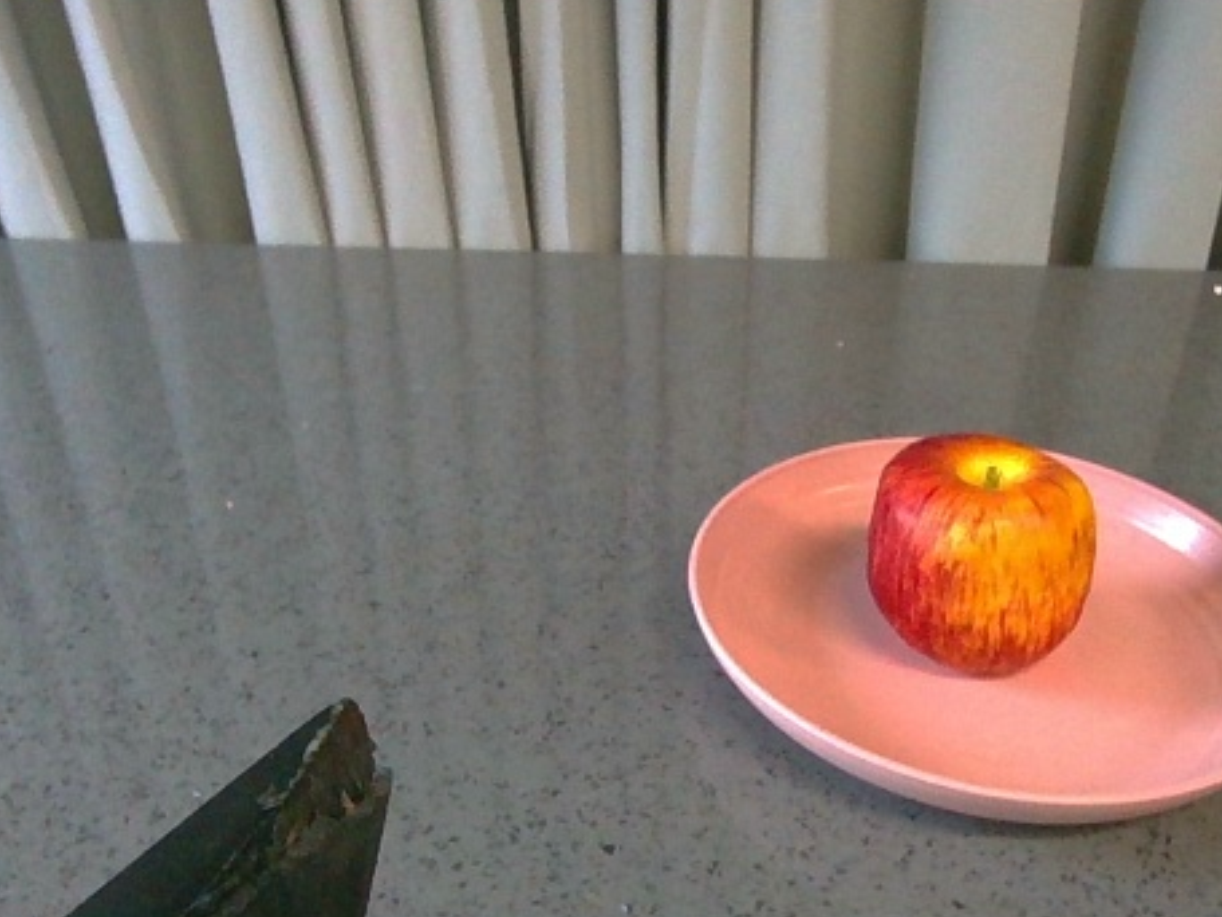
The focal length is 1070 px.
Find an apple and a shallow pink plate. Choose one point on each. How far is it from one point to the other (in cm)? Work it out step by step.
Apple: pixel (984, 521), depth ≈ 30.8 cm
Shallow pink plate: pixel (1145, 714), depth ≈ 32.5 cm
Offset in the image plane ≈ 8.0 cm
Depth offset = 32.5 − 30.8 = 1.7 cm
Straight-line distance = √(offset in the image plane² + depth offset²) = √(8.0² + 1.7²) = 8.2 cm
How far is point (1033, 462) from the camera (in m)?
0.330
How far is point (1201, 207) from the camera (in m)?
0.708
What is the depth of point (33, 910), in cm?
26.2
